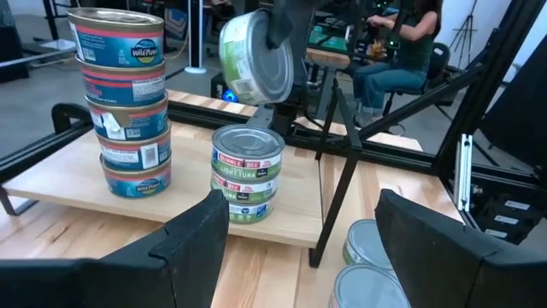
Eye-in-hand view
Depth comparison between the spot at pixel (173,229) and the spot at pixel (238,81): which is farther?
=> The spot at pixel (238,81).
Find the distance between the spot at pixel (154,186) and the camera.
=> About 13.9 inches.
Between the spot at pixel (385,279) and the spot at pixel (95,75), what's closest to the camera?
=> The spot at pixel (95,75).
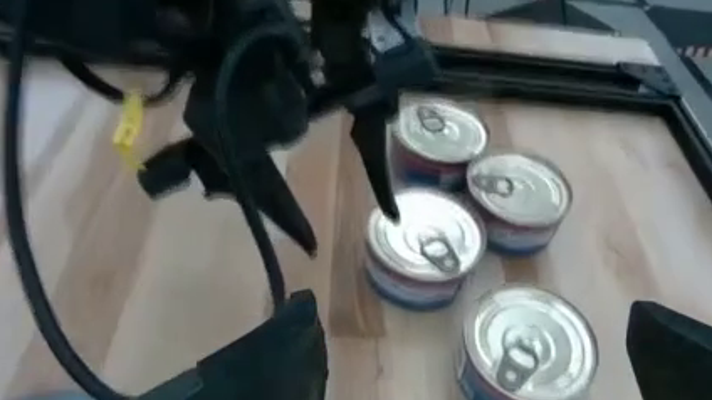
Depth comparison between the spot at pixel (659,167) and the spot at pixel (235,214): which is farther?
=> The spot at pixel (659,167).
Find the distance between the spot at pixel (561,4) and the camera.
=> About 105.2 inches.
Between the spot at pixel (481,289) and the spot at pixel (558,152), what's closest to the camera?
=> The spot at pixel (481,289).
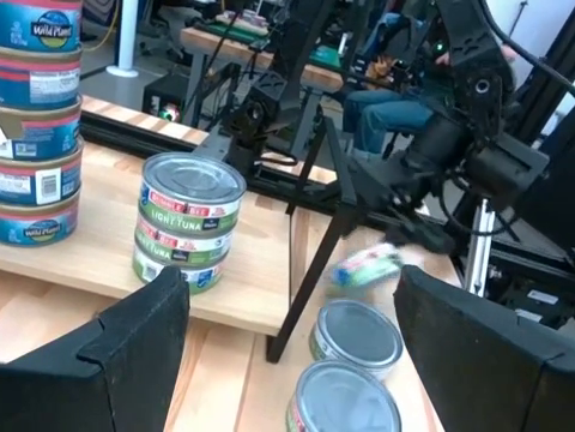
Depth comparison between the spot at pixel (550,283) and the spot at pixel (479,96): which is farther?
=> The spot at pixel (550,283).
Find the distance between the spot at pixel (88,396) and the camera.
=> About 2.0 inches.
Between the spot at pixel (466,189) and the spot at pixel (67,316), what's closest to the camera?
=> The spot at pixel (67,316).
